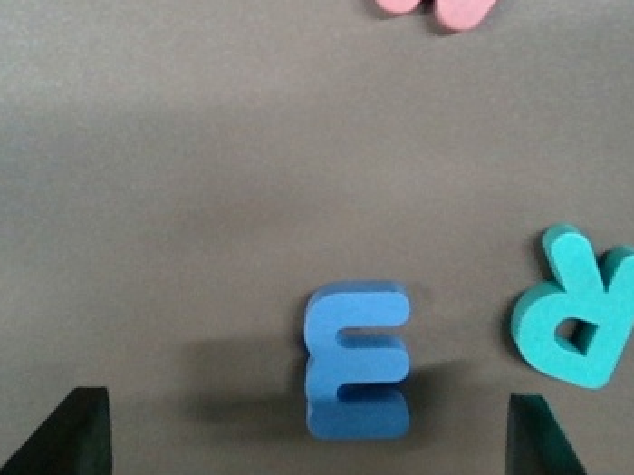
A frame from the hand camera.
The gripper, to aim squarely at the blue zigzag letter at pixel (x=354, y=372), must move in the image up.
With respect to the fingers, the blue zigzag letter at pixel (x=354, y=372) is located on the right.
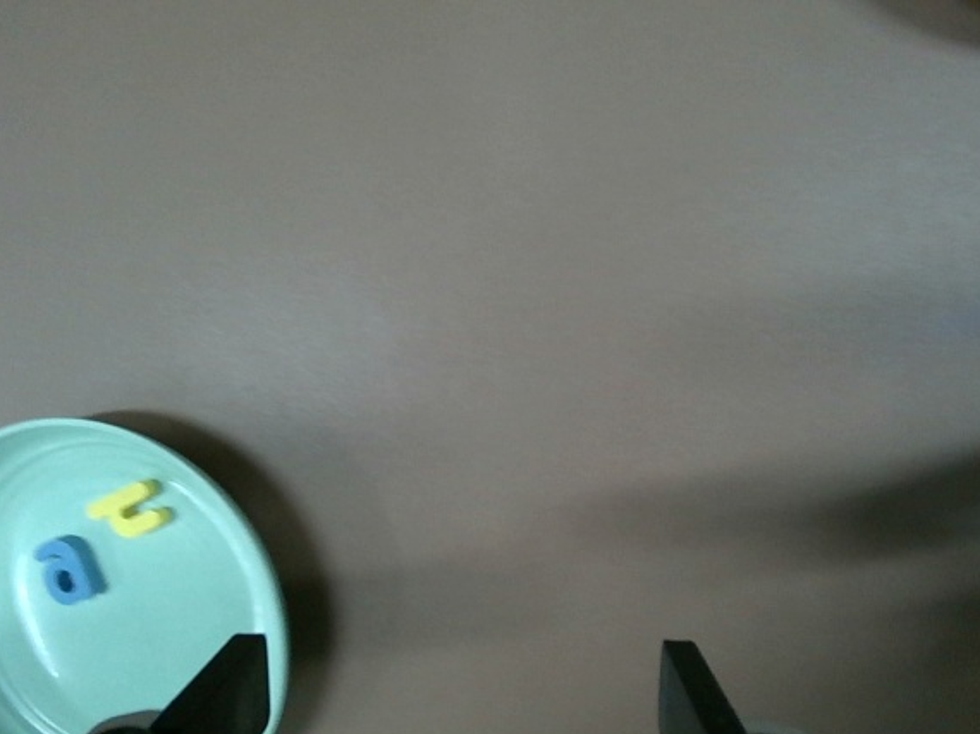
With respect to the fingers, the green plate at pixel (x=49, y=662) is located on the left.
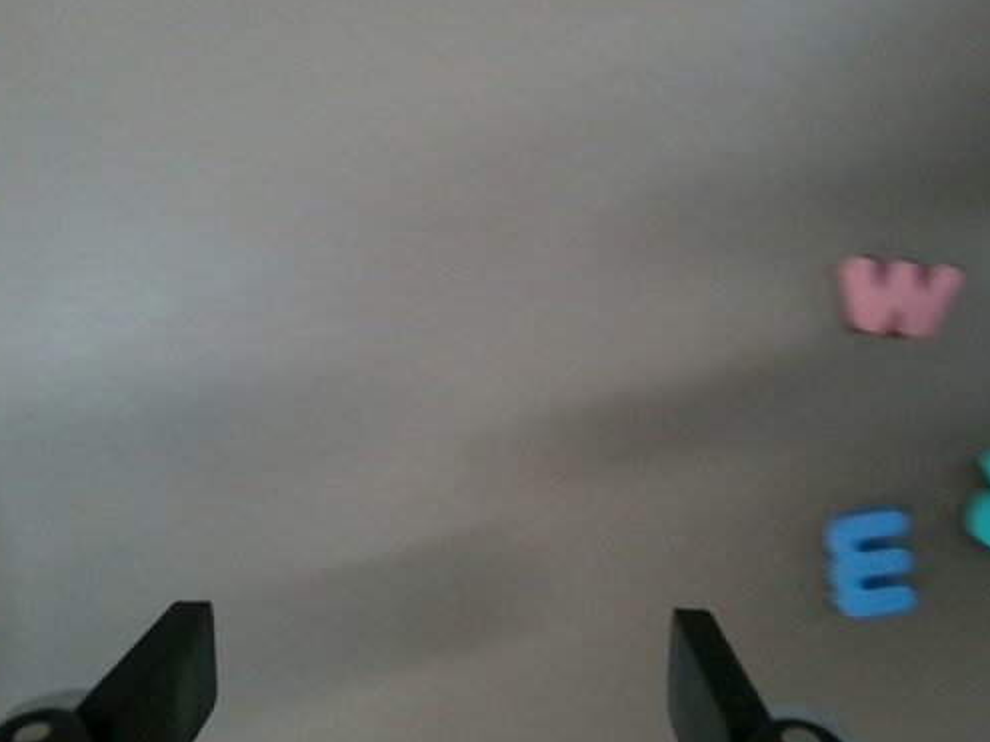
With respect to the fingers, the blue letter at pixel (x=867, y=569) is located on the right.
